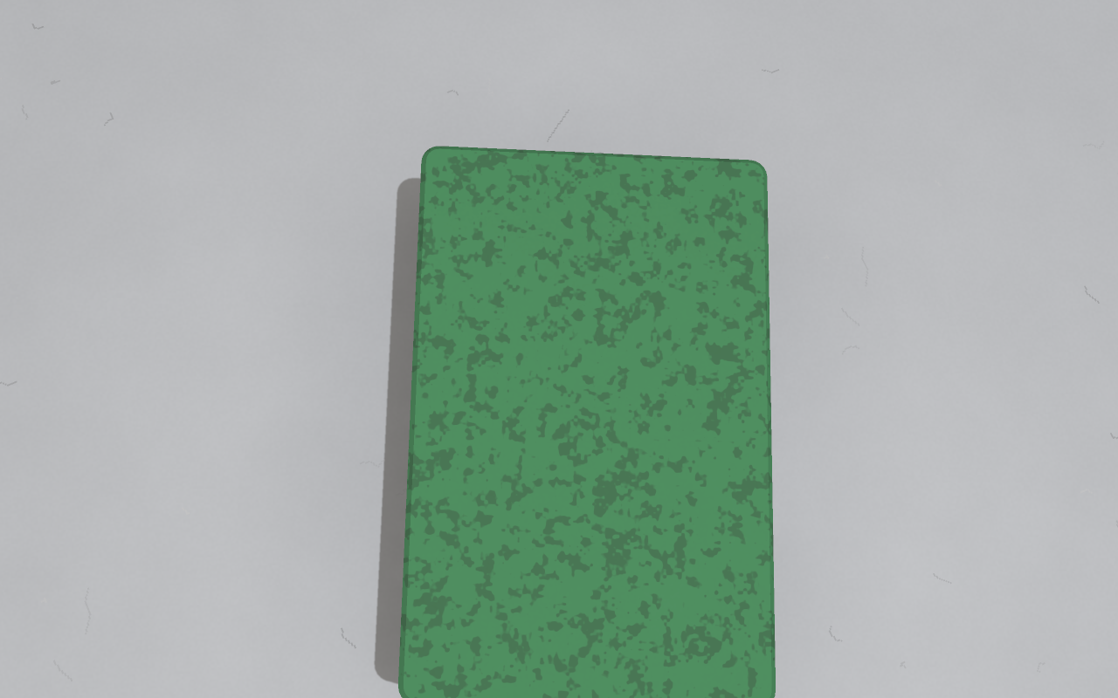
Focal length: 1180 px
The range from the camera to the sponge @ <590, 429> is 22.5 cm.
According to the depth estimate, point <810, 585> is 25.3 cm from the camera.
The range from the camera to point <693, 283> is 23.2 cm.
